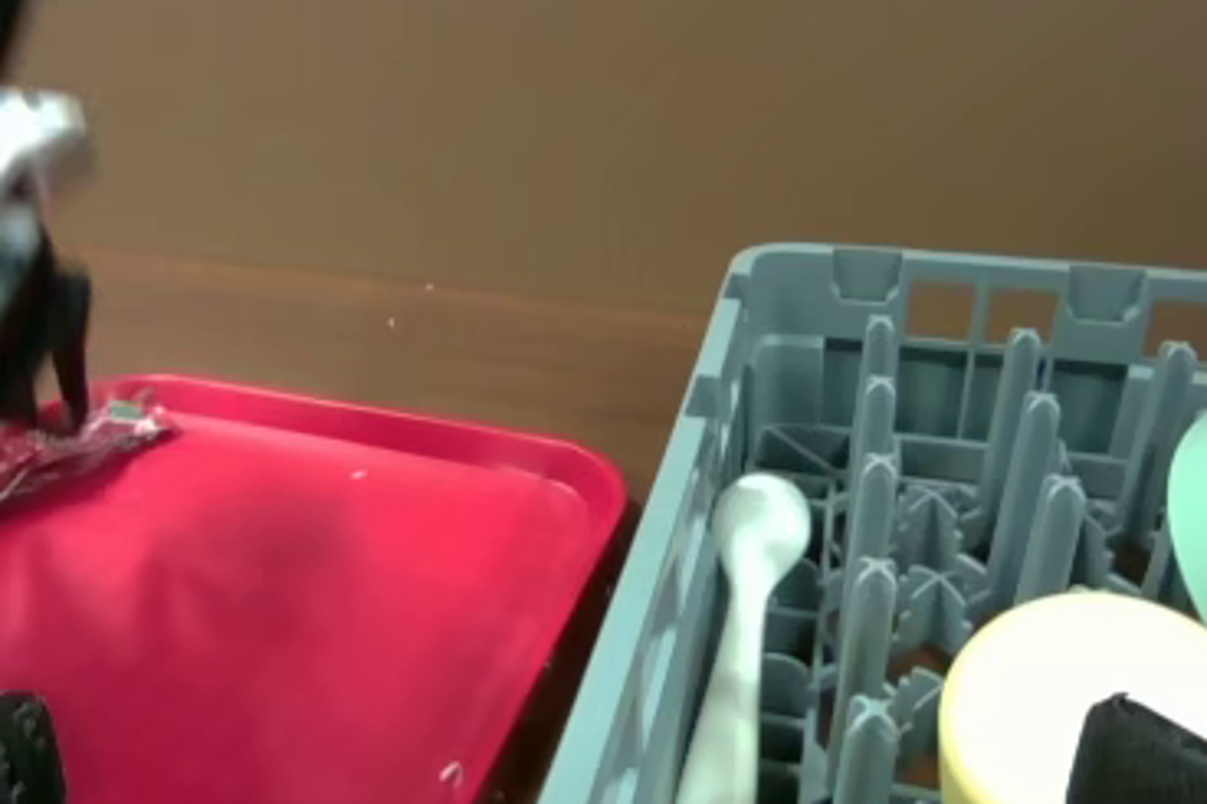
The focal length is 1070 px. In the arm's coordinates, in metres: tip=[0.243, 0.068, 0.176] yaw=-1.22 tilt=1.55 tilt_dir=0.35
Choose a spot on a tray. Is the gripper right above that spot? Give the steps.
Tray: pixel (273, 608)
Spot straight below the gripper: below the image
Gap right in the image ≈ -0.117 m
Gap up in the image ≈ 0.250 m
Image right, in the arm's axes = (cos(yaw), sin(yaw)) = (cos(-1.22), sin(-1.22)) = (0.344, -0.939)
Image up, in the arm's axes = (-sin(yaw), cos(yaw)) = (0.939, 0.344)
Move = gap right · image right + gap up · image up = -0.117 · (0.344, -0.939) + 0.250 · (0.939, 0.344) = (0.195, 0.196) m
Target = tip + move = (0.243, 0.068) + (0.195, 0.196) = (0.438, 0.264) m
Length of the move = √(0.195² + 0.196²) = 0.276 m
Lined up (within 0.02 m)? 0.276 ≥ 0.02, so no
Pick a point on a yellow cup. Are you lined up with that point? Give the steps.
Yellow cup: pixel (1084, 644)
Spot straight below the gripper: below the image
Gap right in the image ≈ 0.099 m
Gap up in the image ≈ 0.092 m
Image right, in the arm's axes = (cos(yaw), sin(yaw)) = (cos(-1.22), sin(-1.22)) = (0.344, -0.939)
Image up, in the arm's axes = (-sin(yaw), cos(yaw)) = (0.939, 0.344)
Move = gap right · image right + gap up · image up = 0.099 · (0.344, -0.939) + 0.092 · (0.939, 0.344) = (0.120, -0.061) m
Target = tip + move = (0.243, 0.068) + (0.120, -0.061) = (0.363, 0.007) m
Length of the move = √(0.120² + (-0.061)²) = 0.135 m
Lined up (within 0.02 m)? 0.135 ≥ 0.02, so no
